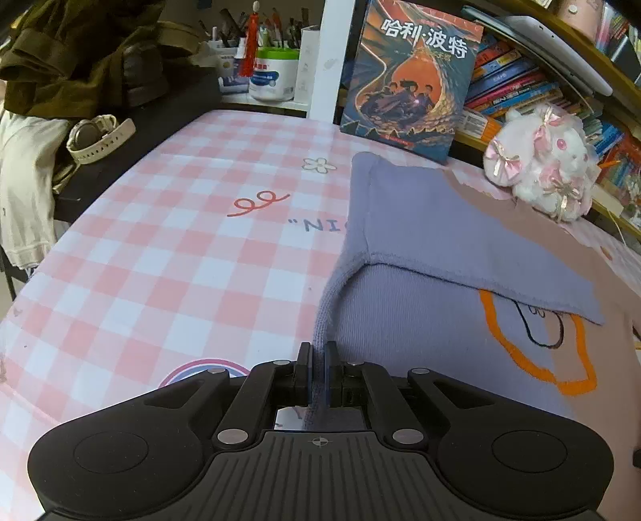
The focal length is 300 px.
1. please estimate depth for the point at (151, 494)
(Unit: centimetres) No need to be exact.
4 cm
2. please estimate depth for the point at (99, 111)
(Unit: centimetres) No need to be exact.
26 cm
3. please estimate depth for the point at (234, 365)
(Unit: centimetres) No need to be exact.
16 cm
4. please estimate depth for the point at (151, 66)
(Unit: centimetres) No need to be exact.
28 cm
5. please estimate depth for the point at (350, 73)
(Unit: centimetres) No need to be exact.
37 cm
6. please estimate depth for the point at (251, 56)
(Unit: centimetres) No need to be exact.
38 cm
